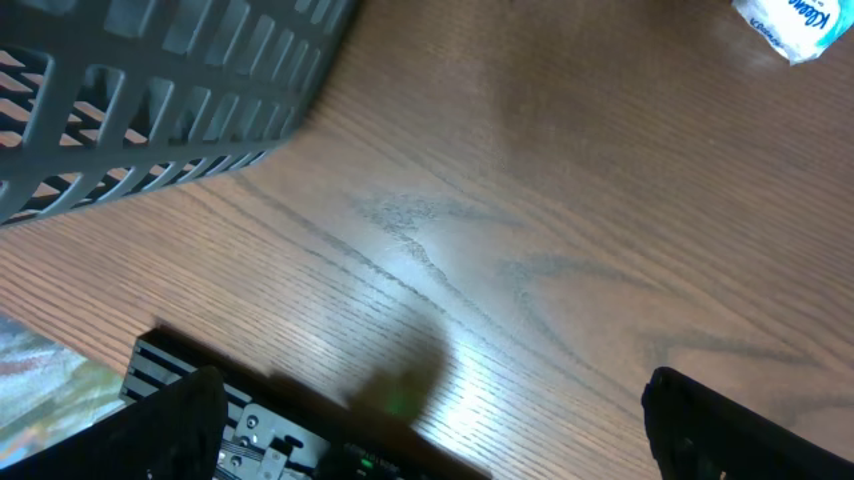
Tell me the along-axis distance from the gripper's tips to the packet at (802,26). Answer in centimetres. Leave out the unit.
18.9
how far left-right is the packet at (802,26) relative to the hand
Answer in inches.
right 7.9
